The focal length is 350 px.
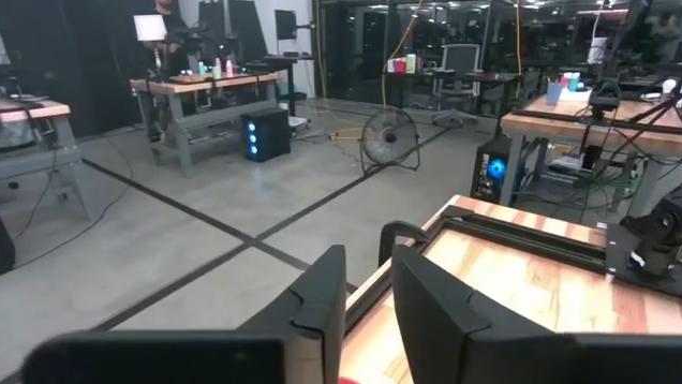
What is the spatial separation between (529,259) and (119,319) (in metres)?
1.840

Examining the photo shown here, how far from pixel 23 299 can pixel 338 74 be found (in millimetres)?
4612

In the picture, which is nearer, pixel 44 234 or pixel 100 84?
pixel 44 234

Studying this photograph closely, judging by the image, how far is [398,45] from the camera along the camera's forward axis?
4.727 m

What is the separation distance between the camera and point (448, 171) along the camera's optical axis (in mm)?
3461

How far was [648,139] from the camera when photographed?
1477 millimetres

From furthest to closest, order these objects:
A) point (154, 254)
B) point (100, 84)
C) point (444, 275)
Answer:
point (100, 84)
point (154, 254)
point (444, 275)

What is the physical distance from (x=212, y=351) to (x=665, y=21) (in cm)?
459.2

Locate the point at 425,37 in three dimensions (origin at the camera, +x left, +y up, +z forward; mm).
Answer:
(-1123, 2067, 4619)

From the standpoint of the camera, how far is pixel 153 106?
3567mm

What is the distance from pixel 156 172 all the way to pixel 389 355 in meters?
3.589

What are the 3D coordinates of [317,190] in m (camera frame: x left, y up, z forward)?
(0.202, 0.015, 3.064)

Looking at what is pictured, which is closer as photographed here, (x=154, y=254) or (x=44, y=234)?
(x=154, y=254)

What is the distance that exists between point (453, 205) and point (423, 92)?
433.5cm

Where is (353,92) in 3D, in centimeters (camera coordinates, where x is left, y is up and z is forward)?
(-19.2, 153.4, 538.2)

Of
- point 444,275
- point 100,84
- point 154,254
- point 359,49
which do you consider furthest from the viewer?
point 359,49

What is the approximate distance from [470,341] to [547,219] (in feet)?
2.951

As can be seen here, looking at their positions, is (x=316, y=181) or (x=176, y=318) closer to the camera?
(x=176, y=318)

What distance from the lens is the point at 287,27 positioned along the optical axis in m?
4.004

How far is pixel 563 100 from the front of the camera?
82.90 inches

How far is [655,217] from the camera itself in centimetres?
56.5

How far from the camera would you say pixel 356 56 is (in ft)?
16.941

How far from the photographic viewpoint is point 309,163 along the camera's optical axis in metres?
3.696
